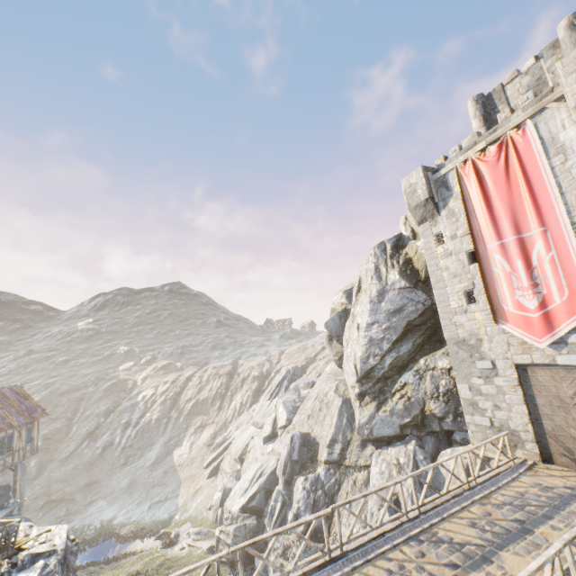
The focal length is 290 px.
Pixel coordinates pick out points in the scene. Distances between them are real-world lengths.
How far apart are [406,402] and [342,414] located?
7592mm

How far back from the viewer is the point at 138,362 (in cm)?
7262

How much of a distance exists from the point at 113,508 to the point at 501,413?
4016 cm

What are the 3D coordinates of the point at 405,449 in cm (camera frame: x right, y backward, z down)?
(739, -1812, 1017)

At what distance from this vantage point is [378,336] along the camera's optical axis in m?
19.9

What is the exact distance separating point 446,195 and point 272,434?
1107 inches

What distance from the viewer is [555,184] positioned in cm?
1097

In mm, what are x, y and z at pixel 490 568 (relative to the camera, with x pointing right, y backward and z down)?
(5040, -7184, 6993)

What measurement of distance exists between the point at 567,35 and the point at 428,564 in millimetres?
22934

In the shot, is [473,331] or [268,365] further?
[268,365]

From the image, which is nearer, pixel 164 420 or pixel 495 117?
pixel 495 117

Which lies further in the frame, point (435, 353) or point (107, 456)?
point (107, 456)

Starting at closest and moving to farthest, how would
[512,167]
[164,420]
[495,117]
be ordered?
[512,167], [495,117], [164,420]

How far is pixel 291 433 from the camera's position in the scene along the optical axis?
26.5 meters

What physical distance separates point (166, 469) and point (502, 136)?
4742cm

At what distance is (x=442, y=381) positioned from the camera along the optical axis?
17031 millimetres

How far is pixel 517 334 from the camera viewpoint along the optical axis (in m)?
12.2

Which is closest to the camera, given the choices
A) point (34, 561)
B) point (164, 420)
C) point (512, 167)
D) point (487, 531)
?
point (487, 531)

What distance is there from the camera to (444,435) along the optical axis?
1777cm

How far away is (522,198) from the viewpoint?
1189 cm

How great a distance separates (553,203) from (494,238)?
88.2 inches

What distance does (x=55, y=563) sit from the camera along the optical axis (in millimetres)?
9578

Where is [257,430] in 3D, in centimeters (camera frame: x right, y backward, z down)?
(-364, -3481, 1724)
